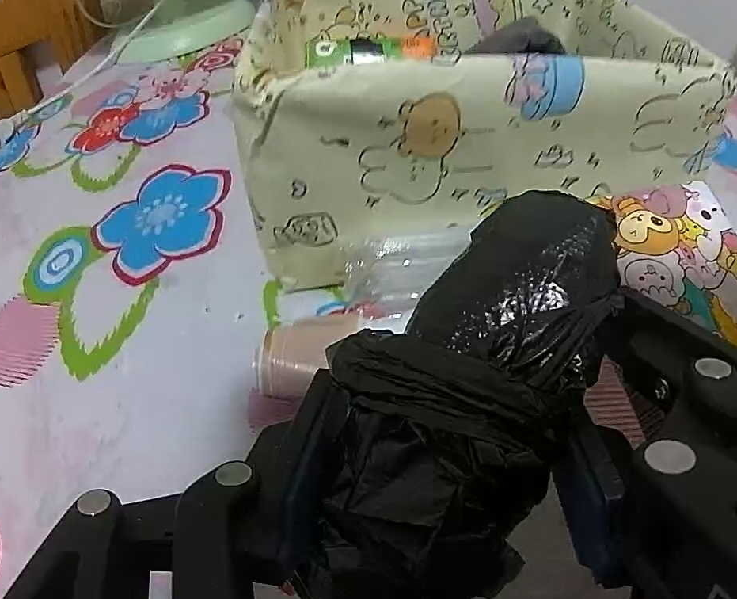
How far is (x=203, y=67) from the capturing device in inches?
15.05

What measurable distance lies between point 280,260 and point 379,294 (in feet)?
0.136

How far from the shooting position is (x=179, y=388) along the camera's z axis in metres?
0.183

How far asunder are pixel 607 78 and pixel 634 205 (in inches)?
2.07

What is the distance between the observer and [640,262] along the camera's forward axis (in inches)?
4.26

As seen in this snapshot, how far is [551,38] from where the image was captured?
0.208m

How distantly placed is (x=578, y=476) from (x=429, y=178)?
116 millimetres

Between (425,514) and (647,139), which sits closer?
(425,514)

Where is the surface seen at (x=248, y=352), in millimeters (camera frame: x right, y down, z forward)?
(-49, 22, 193)

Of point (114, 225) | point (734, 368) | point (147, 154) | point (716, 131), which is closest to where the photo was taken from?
point (734, 368)

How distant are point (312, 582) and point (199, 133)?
296 millimetres

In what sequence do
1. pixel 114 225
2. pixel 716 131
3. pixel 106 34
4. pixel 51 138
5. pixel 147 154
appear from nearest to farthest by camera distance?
pixel 716 131, pixel 114 225, pixel 147 154, pixel 51 138, pixel 106 34

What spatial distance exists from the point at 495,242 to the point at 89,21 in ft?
2.090

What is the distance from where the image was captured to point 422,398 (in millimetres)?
91

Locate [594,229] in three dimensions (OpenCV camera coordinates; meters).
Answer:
(0.052, -0.016, 0.102)

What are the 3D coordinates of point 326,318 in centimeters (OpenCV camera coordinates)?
(-1.6, 0.7, 18.4)

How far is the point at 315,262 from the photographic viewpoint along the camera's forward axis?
190mm

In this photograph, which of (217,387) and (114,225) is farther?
(114,225)

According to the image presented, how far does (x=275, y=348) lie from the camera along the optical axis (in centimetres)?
17.2

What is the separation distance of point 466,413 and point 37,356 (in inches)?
8.23

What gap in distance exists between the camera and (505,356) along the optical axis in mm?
92

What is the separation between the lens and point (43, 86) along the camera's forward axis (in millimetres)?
562

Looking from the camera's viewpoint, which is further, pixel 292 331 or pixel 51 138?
pixel 51 138
